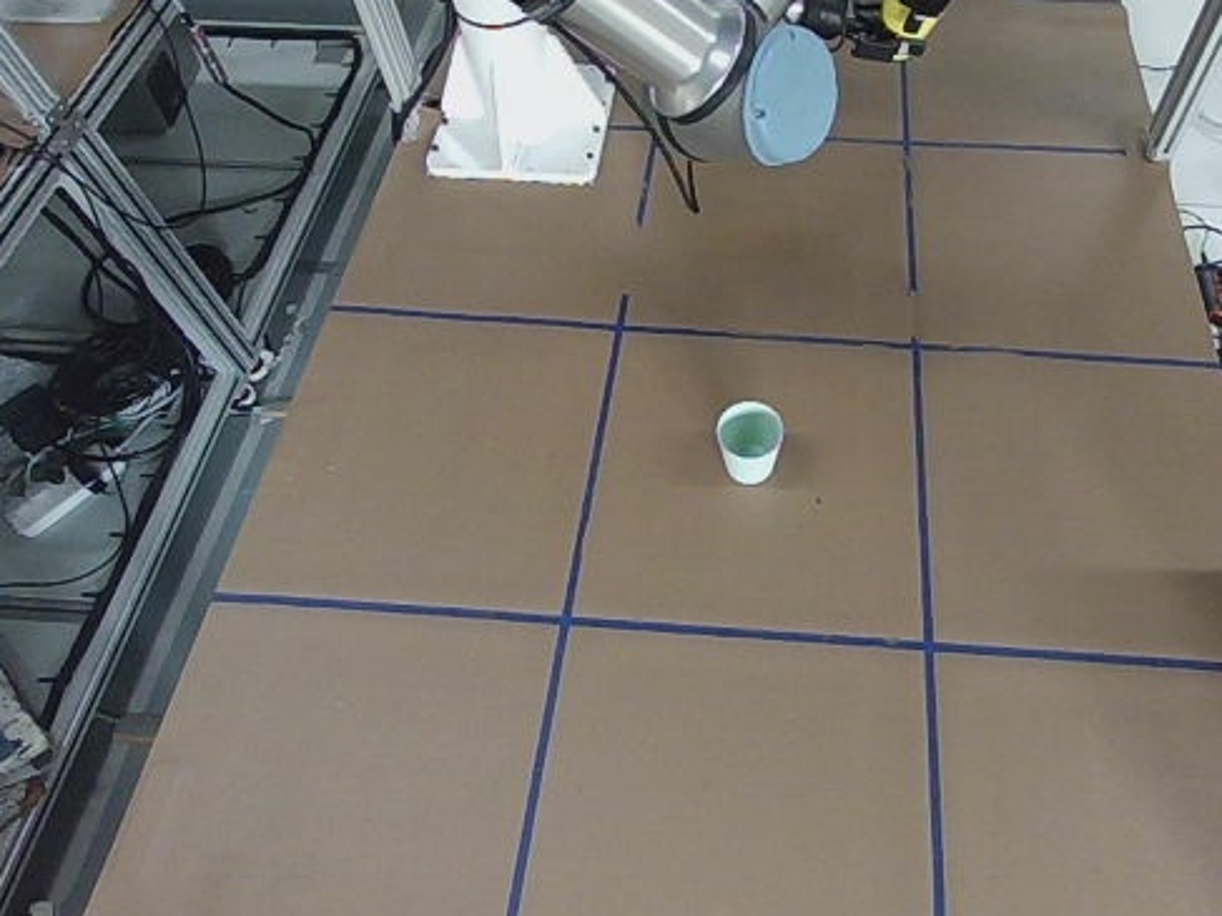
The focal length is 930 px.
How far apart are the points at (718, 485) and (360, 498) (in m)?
0.43
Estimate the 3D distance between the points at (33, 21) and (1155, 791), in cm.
212.9
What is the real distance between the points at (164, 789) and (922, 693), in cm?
77.2
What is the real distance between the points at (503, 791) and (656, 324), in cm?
59.8
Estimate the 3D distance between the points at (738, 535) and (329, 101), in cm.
212.8
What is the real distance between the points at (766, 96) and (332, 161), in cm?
209.3
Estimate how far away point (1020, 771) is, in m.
0.93
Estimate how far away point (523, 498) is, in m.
1.11
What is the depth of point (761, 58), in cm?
76.8
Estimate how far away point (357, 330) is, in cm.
125.0
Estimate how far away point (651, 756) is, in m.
0.94
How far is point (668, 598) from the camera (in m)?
1.04
